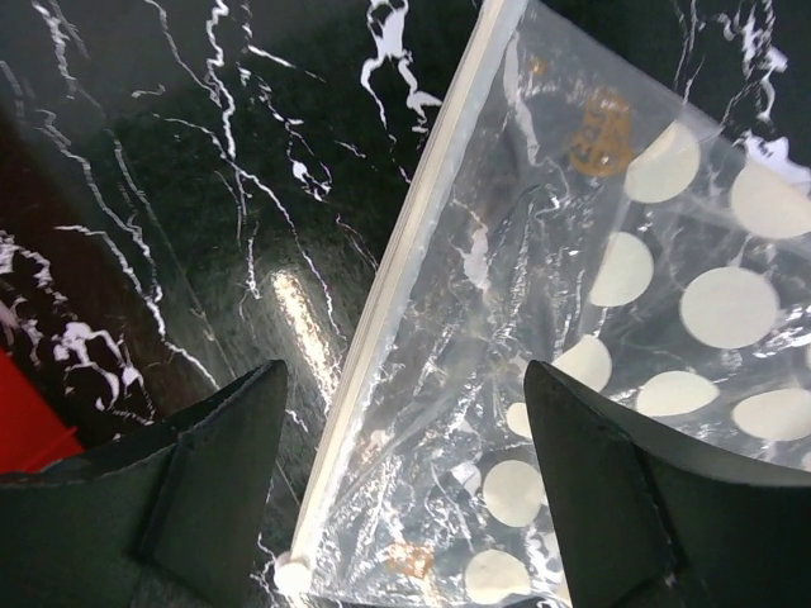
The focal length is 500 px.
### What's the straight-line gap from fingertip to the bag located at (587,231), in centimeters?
Close to 11.0 cm.

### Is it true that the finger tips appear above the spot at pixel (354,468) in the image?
Yes.

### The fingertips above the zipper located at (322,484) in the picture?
Yes.

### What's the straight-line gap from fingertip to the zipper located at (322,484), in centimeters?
Close to 9.6 cm.

